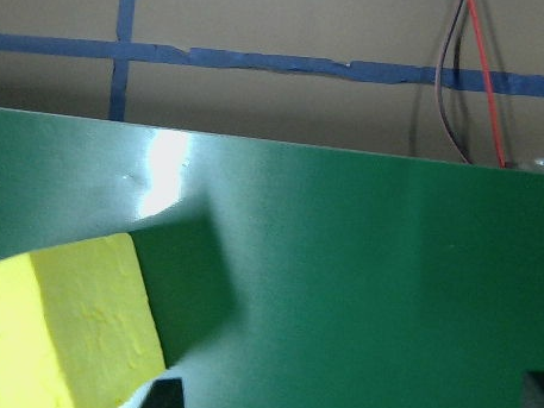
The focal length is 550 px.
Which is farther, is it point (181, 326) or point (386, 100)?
point (386, 100)

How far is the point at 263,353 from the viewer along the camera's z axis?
0.749 feet

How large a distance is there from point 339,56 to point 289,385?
0.160 metres

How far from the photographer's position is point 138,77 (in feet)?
1.027

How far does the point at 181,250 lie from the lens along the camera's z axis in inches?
9.35

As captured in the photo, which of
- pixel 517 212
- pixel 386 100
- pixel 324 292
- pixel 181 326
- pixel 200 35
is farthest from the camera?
pixel 200 35

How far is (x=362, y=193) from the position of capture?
0.209m

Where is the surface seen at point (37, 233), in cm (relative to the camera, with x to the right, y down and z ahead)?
(-10.7, 1.3, 26.0)

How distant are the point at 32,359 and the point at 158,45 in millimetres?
180

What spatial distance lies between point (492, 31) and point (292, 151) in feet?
0.393

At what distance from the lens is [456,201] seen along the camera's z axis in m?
0.198

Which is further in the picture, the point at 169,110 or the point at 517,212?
the point at 169,110

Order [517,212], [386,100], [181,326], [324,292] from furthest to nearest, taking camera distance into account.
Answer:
[386,100]
[181,326]
[324,292]
[517,212]

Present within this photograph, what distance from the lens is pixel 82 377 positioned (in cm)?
20.1

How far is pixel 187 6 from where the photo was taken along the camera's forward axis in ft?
0.987

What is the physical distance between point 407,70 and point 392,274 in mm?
111

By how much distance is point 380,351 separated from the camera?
213 millimetres

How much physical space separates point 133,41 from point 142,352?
0.571 ft

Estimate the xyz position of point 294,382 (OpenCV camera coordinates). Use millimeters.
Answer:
(9, 72, 224)

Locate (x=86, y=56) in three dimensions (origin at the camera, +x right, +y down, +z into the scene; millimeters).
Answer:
(-107, -85, 322)

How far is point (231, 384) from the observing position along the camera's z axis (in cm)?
23.3

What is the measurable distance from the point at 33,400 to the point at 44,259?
48 mm

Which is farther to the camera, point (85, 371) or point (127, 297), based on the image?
point (127, 297)
